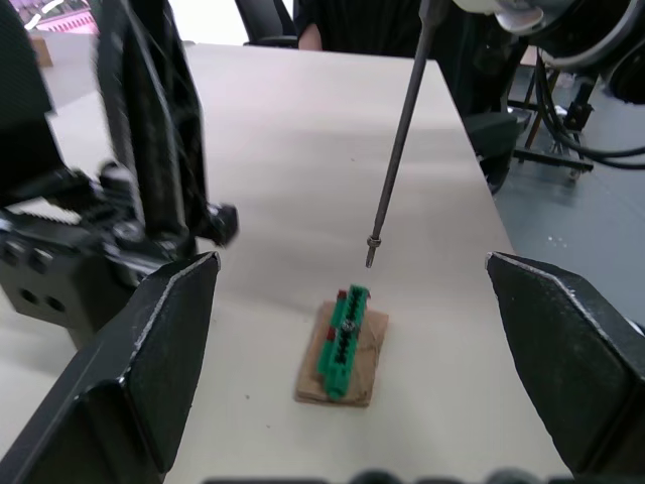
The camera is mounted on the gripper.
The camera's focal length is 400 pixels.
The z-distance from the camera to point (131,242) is 11.0 cm.
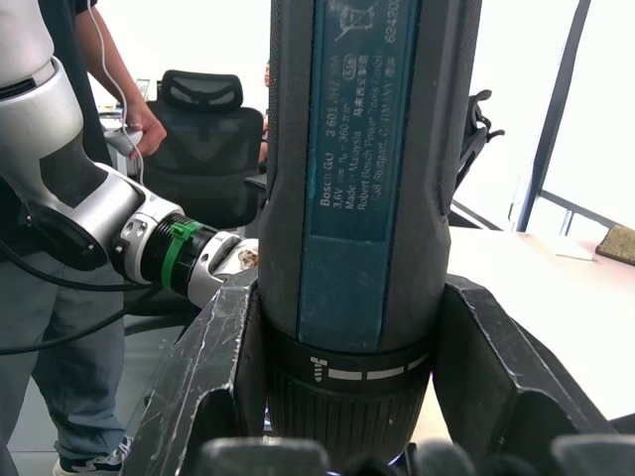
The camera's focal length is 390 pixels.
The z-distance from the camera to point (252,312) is 7.3 cm.
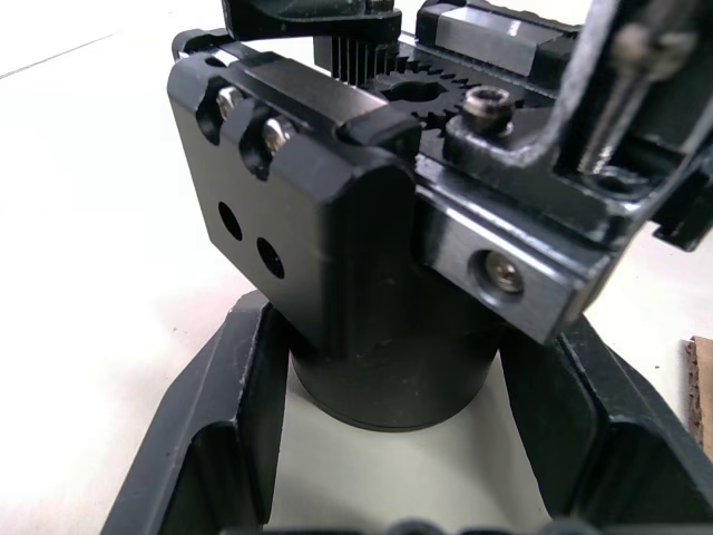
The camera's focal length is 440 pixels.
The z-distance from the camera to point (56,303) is 11.1 cm.
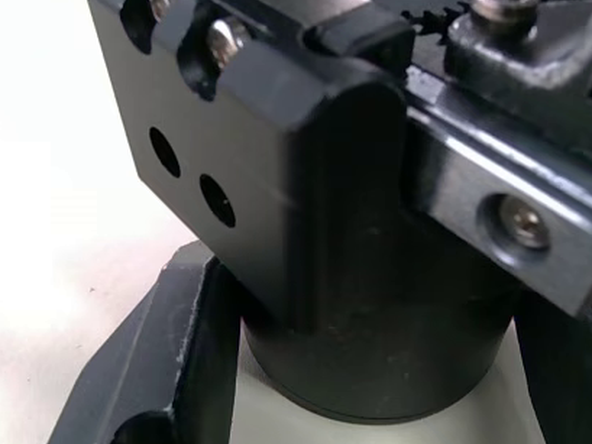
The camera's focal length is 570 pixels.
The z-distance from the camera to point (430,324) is 6.7 cm.
